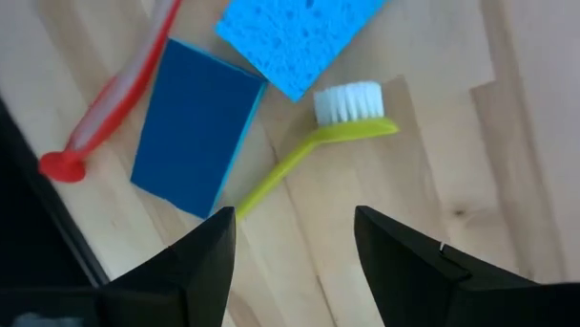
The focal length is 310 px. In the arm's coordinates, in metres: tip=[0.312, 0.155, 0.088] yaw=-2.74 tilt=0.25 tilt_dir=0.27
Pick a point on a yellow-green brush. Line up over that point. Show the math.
Yellow-green brush: pixel (300, 155)
Going straight down, the gripper lands at: (328, 152)
Gap right in the image ≈ -0.014 m
Gap up in the image ≈ 0.003 m
Image right, in the arm's axes = (cos(yaw), sin(yaw)) = (cos(-2.74), sin(-2.74)) = (-0.920, -0.391)
Image up, in the arm's axes = (-sin(yaw), cos(yaw)) = (0.391, -0.920)
Move = gap right × image right + gap up × image up = -0.014 × (-0.920, -0.391) + 0.003 × (0.391, -0.920) = (0.014, 0.003) m
Target = tip + move = (0.312, 0.155) + (0.014, 0.003) = (0.326, 0.158) m
Distance to move = √(0.014² + 0.003²) = 0.014 m
Lined up before the move (within 0.02 m)? 0.014 < 0.02, so yes
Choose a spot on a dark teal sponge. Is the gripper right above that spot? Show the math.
Dark teal sponge: pixel (196, 135)
Going straight down, the gripper lands at: (328, 152)
Gap right in the image ≈ -0.084 m
Gap up in the image ≈ 0.010 m
Image right, in the arm's axes = (cos(yaw), sin(yaw)) = (cos(-2.74), sin(-2.74)) = (-0.920, -0.391)
Image up, in the arm's axes = (-sin(yaw), cos(yaw)) = (0.391, -0.920)
Move = gap right × image right + gap up × image up = -0.084 × (-0.920, -0.391) + 0.010 × (0.391, -0.920) = (0.081, 0.024) m
Target = tip + move = (0.312, 0.155) + (0.081, 0.024) = (0.393, 0.179) m
Distance to move = √(0.081² + 0.024²) = 0.084 m
Lined up (within 0.02 m)? 0.084 ≥ 0.02, so no
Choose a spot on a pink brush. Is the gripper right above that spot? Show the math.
Pink brush: pixel (113, 99)
Going straight down, the gripper lands at: (328, 152)
Gap right in the image ≈ -0.132 m
Gap up in the image ≈ 0.033 m
Image right, in the arm's axes = (cos(yaw), sin(yaw)) = (cos(-2.74), sin(-2.74)) = (-0.920, -0.391)
Image up, in the arm's axes = (-sin(yaw), cos(yaw)) = (0.391, -0.920)
Move = gap right × image right + gap up × image up = -0.132 × (-0.920, -0.391) + 0.033 × (0.391, -0.920) = (0.134, 0.021) m
Target = tip + move = (0.312, 0.155) + (0.134, 0.021) = (0.446, 0.176) m
Distance to move = √(0.134² + 0.021²) = 0.136 m
Lined up (within 0.02 m)? 0.136 ≥ 0.02, so no
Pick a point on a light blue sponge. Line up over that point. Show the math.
Light blue sponge: pixel (294, 33)
Going straight down, the gripper lands at: (328, 152)
Gap right in the image ≈ -0.020 m
Gap up in the image ≈ 0.070 m
Image right, in the arm's axes = (cos(yaw), sin(yaw)) = (cos(-2.74), sin(-2.74)) = (-0.920, -0.391)
Image up, in the arm's axes = (-sin(yaw), cos(yaw)) = (0.391, -0.920)
Move = gap right × image right + gap up × image up = -0.020 × (-0.920, -0.391) + 0.070 × (0.391, -0.920) = (0.046, -0.057) m
Target = tip + move = (0.312, 0.155) + (0.046, -0.057) = (0.358, 0.098) m
Distance to move = √(0.046² + (-0.057)²) = 0.073 m
Lined up before the move (within 0.02 m)? 0.073 ≥ 0.02, so no
